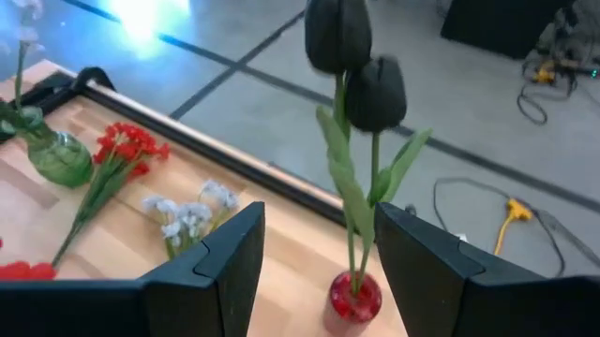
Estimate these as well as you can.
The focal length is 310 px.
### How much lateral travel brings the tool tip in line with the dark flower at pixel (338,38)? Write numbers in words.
Right: eight millimetres.

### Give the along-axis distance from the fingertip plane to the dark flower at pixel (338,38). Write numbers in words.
Sixty-one millimetres.

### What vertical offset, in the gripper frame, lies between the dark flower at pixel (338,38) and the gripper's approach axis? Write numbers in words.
Up: sixty-one millimetres.

